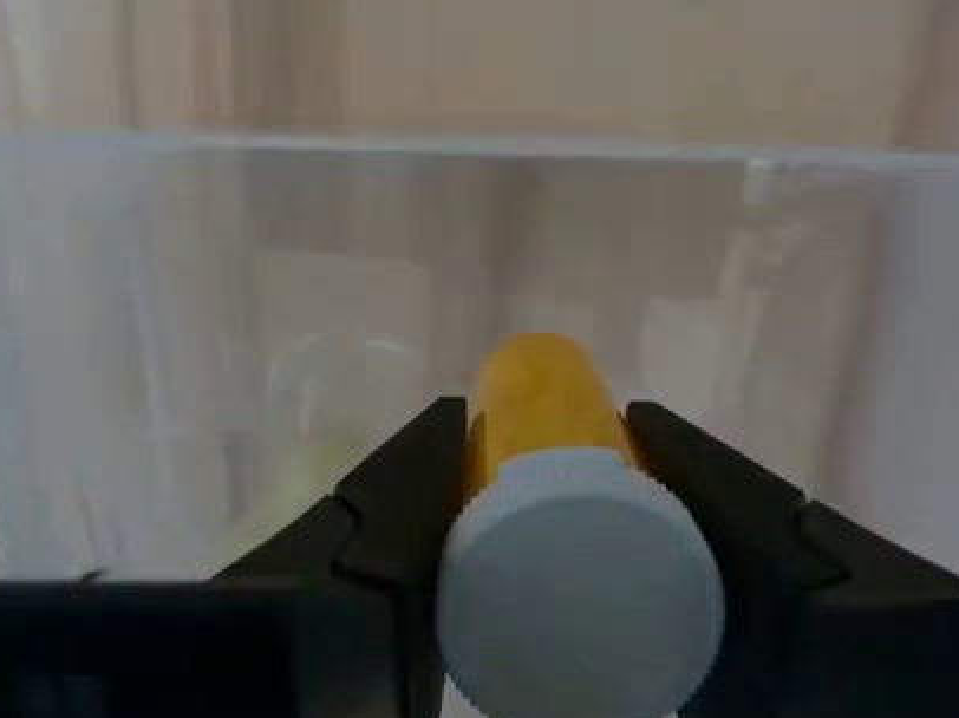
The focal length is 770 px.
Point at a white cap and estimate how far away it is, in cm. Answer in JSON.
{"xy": [582, 603], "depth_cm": 6.6}
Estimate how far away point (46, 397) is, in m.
0.20
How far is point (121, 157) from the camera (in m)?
0.18
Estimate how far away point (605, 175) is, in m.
0.16
